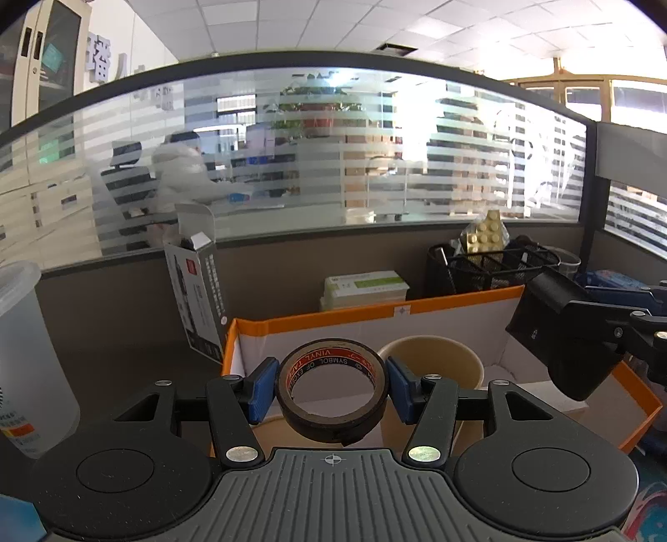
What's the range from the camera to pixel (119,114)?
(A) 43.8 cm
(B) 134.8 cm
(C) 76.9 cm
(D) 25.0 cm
D

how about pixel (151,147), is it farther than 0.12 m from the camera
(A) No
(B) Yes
B

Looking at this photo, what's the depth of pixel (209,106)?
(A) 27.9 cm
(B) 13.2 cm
A

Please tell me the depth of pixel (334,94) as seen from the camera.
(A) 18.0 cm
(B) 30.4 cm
B

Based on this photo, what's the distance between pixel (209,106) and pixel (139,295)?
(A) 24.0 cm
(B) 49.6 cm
A

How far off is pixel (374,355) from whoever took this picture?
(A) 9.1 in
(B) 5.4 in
B

